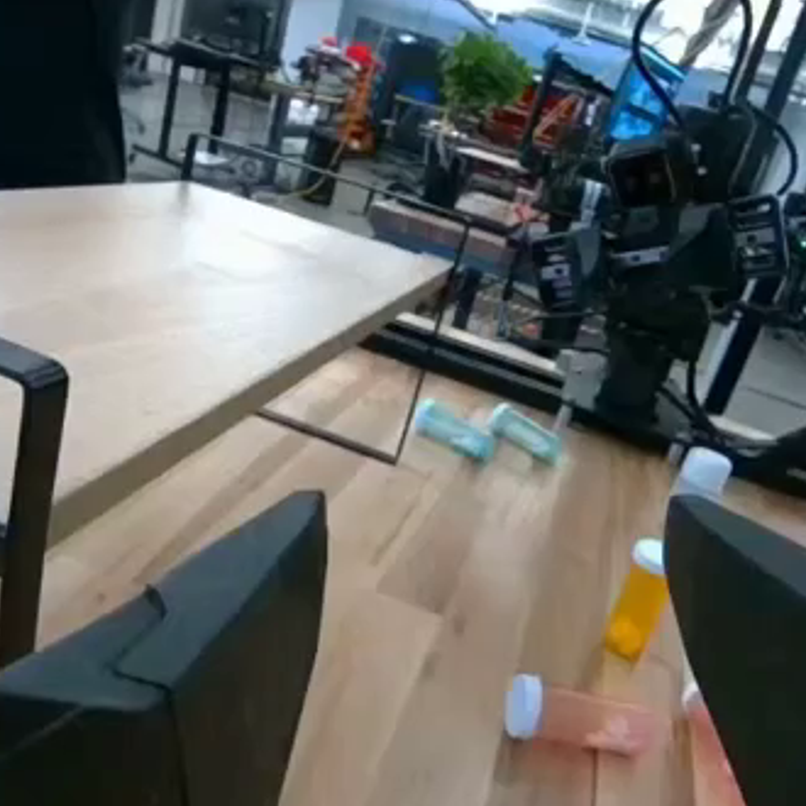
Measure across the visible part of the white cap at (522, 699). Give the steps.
True size ≈ 2.6 cm
Endpoints: (522, 675), (522, 738)
Size in the image = 738 - 675 = 63 px
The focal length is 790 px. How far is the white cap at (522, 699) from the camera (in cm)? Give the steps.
Depth = focal length × true size / size in the image = 790 × 2.6 / 63 = 32.6 cm
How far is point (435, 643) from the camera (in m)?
0.388
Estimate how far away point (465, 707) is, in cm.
35.2
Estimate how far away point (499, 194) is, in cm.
221.7
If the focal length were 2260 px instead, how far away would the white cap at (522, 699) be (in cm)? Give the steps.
Depth = focal length × true size / size in the image = 2260 × 2.6 / 63 = 93.3 cm
